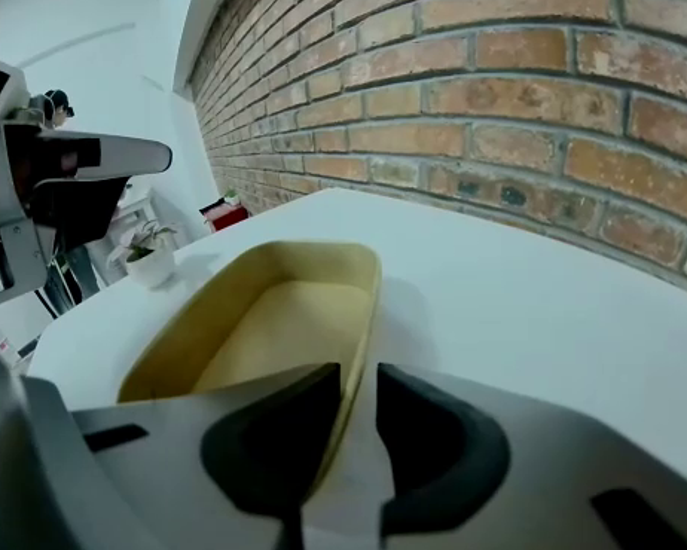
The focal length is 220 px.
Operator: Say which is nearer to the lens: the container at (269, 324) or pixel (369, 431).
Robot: Pixel (369, 431).
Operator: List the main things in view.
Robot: A yellow tray, a potted plant in a white pot, a white table, a brick wall, a red object, a person in a dark cap, and parts of a robot including its gripper.
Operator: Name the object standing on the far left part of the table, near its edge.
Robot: A potted plant
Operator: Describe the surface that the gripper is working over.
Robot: A smooth white tabletop
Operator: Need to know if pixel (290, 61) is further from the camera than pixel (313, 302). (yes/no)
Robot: Yes.
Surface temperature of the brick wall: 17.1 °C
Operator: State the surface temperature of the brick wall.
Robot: The surface temperature of the brick wall is 17.1 °C.
